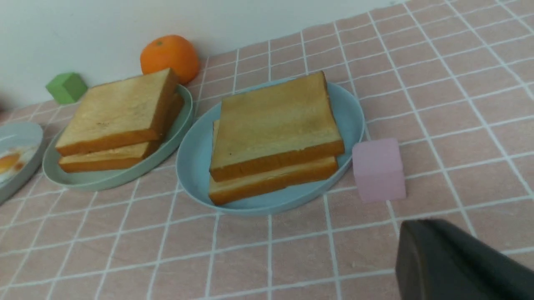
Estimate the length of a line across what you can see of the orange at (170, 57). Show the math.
Physical size ≈ 8.6 cm
Opposite edges: (143, 50), (199, 65)
Size in the image = √((199 - 143)² + (65 - 50)²) = 58 px
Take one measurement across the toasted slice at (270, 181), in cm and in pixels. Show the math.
Physical size ≈ 12.6 cm
Opposite edges: (209, 192), (337, 170)
Size in the image = √((337 - 209)² + (192 - 170)²) = 130 px
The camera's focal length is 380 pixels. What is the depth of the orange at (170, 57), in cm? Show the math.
Distance = focal length × physical size / size in the image = 380 × 8.6 / 58 = 56.3 cm
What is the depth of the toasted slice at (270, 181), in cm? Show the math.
Distance = focal length × physical size / size in the image = 380 × 12.6 / 130 = 36.8 cm
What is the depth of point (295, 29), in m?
0.61
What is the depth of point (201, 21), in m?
0.59
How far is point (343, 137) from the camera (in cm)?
40.2
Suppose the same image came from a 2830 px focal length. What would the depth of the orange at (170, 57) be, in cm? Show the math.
Distance = focal length × physical size / size in the image = 2830 × 8.6 / 58 = 419.6 cm
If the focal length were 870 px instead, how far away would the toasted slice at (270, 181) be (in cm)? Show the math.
Distance = focal length × physical size / size in the image = 870 × 12.6 / 130 = 84.3 cm
